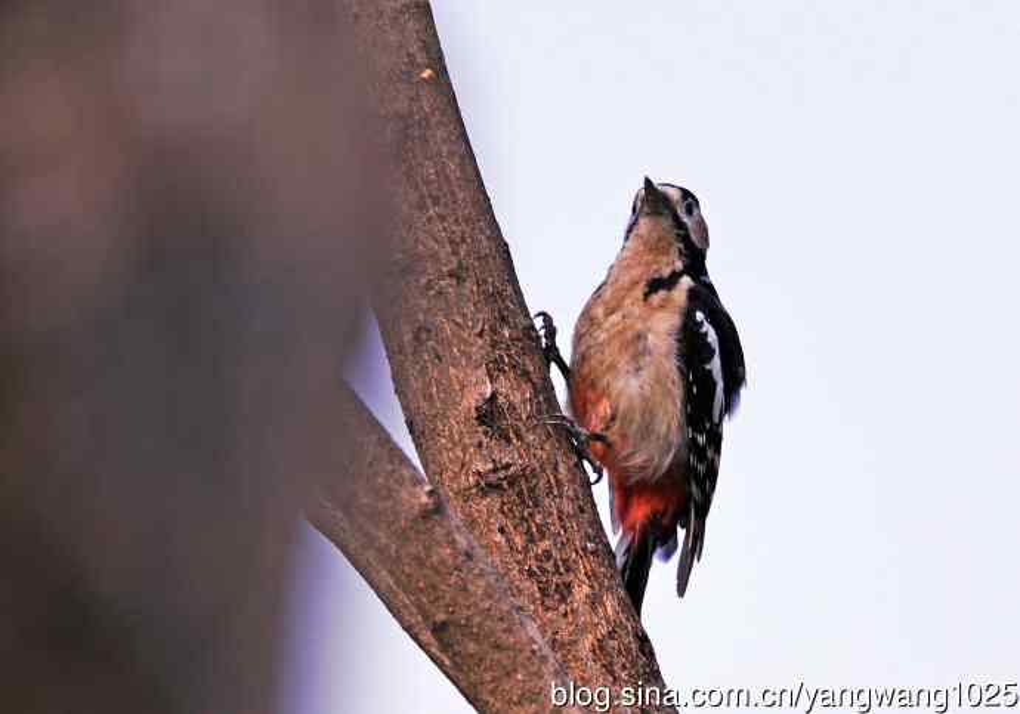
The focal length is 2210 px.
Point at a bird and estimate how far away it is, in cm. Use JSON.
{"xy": [654, 385], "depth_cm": 103.2}
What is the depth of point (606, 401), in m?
1.023
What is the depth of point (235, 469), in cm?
52.3
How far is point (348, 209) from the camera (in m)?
0.528
